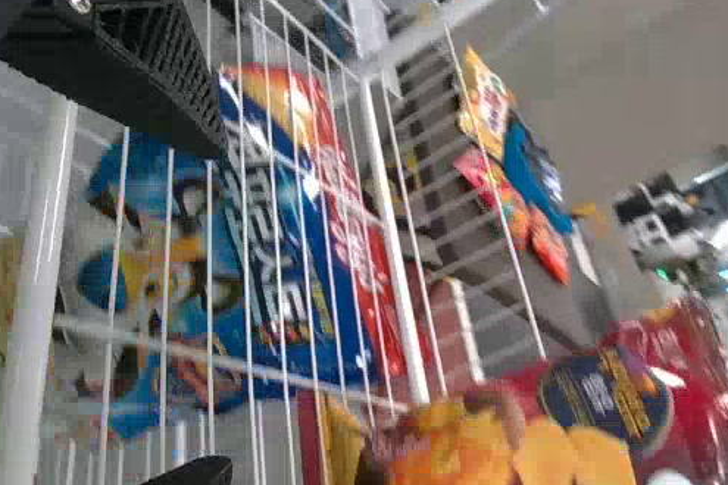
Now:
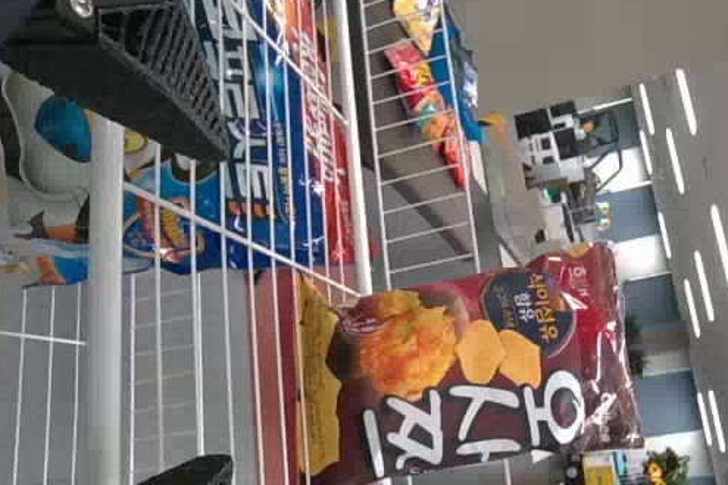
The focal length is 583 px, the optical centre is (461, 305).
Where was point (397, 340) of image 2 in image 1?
[436, 460]
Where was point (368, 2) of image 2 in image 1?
[432, 123]
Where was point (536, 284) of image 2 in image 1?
[609, 362]
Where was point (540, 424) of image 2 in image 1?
out of view
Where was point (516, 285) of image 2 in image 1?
[584, 368]
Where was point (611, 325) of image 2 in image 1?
[725, 400]
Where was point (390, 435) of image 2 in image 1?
out of view
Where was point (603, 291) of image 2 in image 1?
[705, 357]
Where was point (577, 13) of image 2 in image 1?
[647, 89]
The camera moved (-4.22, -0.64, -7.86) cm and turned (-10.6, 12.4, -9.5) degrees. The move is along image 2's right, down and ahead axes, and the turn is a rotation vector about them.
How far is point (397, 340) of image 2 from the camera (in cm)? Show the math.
Match in image 1: (436, 460)
Lens distortion: small
Without the rotation = (436, 460) rotated by (10.6, -12.4, 9.5) degrees = (292, 336)
Shift in x = 292 - 397 = -105 px
Pixels from centre = 292 - 461 = -169 px
Depth = (focal length * move right - pixels from centre * move ahead) / shift = (583 * (-4.22) - (-169) * (-7.86)) / (-105) = (-2460.26 - 1328.34) / (-105) = -3788.6 / (-105) = 36.1 cm
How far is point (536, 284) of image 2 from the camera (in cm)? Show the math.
Match in image 1: (609, 362)
Lens distortion: small
Without the rotation = (609, 362) rotated by (10.6, -12.4, 9.5) degrees = (478, 266)
Shift in x = 478 - 536 = -58 px
Pixels from centre = 478 - 461 = 17 px
Depth = (focal length * move right - pixels from centre * move ahead) / shift = (583 * (-4.22) - 17 * (-7.86)) / (-58) = (-2460.26 - (-133.62)) / (-58) = -2326.64 / (-58) = 40.1 cm
